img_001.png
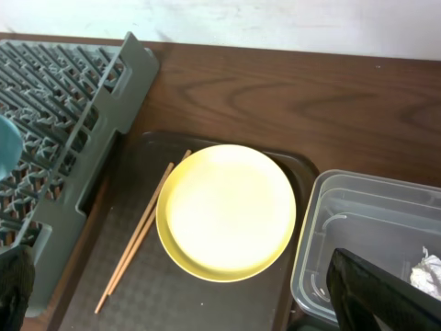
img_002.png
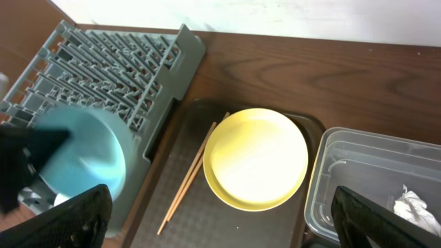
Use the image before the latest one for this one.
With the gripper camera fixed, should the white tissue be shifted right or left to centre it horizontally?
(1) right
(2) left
2
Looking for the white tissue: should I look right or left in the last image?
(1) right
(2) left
1
